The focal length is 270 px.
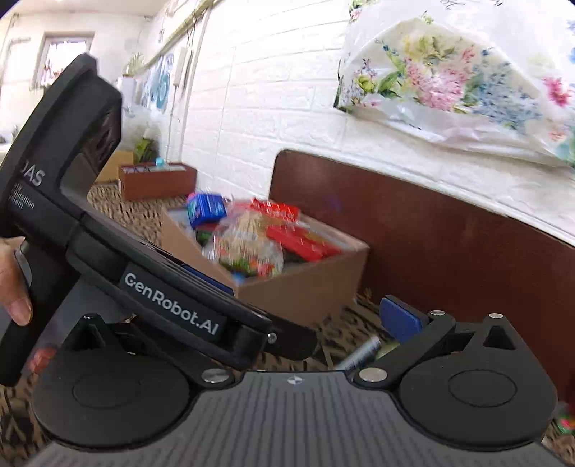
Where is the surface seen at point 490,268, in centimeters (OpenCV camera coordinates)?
(27.3, 4.3, 30.3)

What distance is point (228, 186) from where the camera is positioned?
78.5 cm

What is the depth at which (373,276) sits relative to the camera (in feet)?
1.471

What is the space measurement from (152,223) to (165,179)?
25.7 cm

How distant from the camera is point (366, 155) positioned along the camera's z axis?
1.496ft

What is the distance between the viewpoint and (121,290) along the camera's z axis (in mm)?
73

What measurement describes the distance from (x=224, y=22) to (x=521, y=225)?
1.081 meters

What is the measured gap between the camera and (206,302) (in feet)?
0.264

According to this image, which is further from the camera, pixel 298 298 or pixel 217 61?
pixel 217 61

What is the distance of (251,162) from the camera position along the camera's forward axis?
0.695m

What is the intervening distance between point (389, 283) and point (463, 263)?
132mm

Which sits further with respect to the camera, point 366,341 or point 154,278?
point 366,341

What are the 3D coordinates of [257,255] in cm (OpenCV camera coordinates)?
(-4.7, 2.3, 34.0)

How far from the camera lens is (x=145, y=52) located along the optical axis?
4.684 feet

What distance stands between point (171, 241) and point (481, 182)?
50.2 cm

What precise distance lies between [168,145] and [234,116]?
22.85 inches

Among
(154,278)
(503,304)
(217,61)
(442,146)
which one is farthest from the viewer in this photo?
(217,61)

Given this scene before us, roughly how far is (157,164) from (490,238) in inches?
39.17

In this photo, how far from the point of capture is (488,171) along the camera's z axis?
1.016 ft

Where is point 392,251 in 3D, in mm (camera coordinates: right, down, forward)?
(158, 22, 419)

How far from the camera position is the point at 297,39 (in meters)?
0.524

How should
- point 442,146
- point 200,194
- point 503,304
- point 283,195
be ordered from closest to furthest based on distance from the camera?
point 503,304 < point 442,146 < point 200,194 < point 283,195

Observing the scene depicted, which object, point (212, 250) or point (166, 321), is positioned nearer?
point (166, 321)
